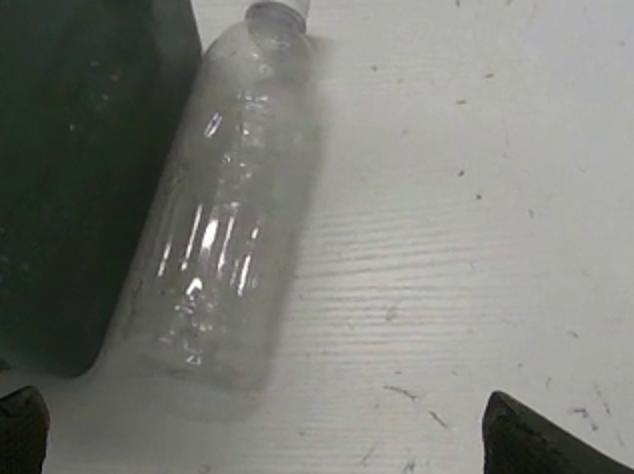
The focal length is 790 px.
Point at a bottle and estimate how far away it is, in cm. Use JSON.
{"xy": [221, 241], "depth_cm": 39.2}
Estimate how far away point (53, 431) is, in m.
0.397
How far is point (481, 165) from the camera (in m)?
0.406
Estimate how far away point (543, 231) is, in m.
0.393
